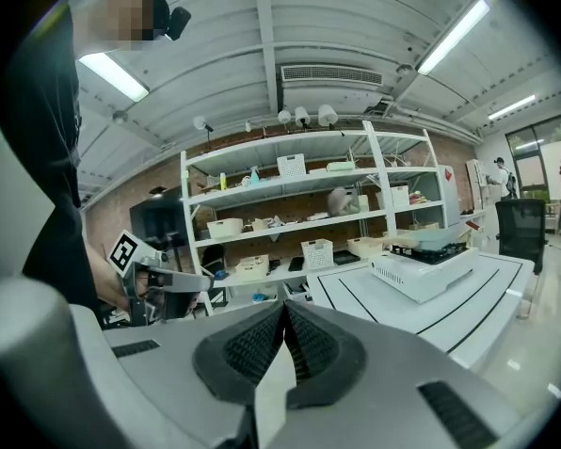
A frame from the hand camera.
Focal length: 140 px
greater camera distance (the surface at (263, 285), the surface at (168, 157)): surface at (168, 157)
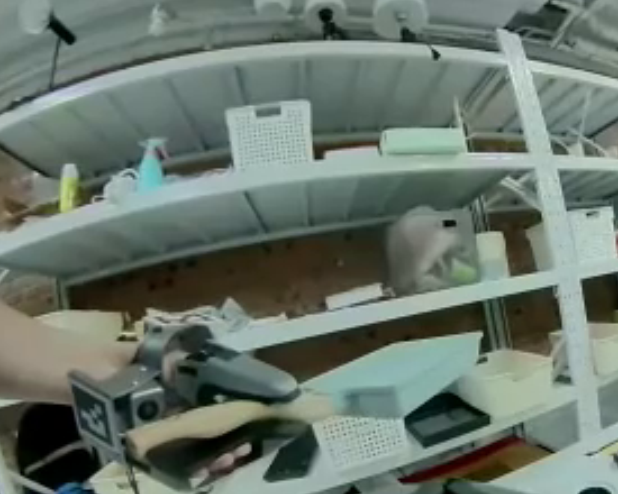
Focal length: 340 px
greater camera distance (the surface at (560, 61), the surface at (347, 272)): surface at (560, 61)
